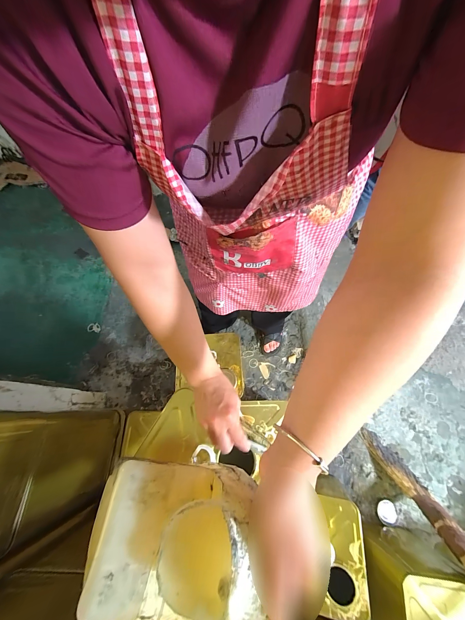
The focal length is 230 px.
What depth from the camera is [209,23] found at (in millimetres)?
148

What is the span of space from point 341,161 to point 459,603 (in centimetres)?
104.9

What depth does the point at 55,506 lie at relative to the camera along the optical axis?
53.7cm

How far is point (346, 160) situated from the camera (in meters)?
0.23

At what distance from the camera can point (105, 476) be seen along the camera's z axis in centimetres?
71.7

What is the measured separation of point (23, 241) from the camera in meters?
1.36

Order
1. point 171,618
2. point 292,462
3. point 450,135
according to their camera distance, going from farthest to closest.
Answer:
point 171,618 → point 292,462 → point 450,135

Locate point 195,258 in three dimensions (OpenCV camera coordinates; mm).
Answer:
(-91, -127, 574)

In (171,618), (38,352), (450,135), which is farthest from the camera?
(38,352)

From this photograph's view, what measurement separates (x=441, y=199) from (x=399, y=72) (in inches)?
3.32

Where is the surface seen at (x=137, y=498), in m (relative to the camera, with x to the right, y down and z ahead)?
(-0.112, 0.221, 0.272)

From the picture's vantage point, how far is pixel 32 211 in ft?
4.67

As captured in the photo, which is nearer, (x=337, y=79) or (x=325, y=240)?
(x=337, y=79)

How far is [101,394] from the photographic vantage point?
1.10m

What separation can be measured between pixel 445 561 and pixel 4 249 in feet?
8.01

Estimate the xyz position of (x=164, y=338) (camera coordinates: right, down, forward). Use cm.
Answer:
(-10.6, 4.5, 35.9)

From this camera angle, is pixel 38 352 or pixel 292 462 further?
pixel 38 352

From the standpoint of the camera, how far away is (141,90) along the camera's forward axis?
0.17 m

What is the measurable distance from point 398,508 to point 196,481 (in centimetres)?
106.3

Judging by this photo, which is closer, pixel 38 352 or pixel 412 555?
pixel 412 555

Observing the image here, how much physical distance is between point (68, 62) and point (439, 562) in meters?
1.45

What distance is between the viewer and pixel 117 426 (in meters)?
0.78

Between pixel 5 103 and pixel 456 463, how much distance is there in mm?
1525
